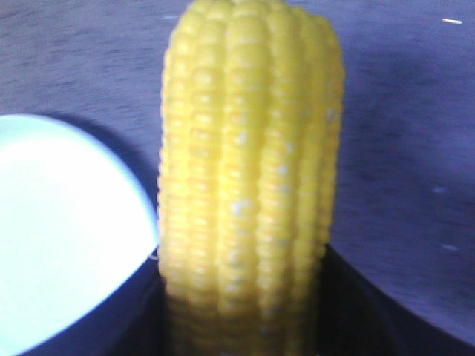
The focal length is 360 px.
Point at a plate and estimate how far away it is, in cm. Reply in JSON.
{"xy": [78, 230], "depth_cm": 23.6}
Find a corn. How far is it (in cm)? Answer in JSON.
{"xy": [253, 89], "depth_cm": 7.7}
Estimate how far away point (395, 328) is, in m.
0.066
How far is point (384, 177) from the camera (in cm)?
20.7
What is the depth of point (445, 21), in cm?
20.1
